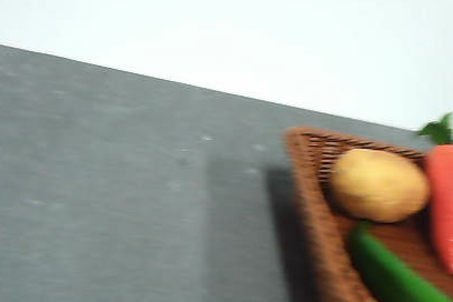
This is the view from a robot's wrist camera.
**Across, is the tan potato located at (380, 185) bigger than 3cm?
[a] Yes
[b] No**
a

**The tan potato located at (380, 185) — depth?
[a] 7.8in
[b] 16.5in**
b

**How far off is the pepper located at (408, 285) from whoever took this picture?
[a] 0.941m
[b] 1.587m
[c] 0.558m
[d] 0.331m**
d

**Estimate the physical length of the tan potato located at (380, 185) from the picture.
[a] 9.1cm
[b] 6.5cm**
a

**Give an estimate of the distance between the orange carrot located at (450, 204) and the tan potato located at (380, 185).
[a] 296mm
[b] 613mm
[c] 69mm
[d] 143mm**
c

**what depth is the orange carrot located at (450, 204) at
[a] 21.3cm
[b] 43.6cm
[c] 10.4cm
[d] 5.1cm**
b

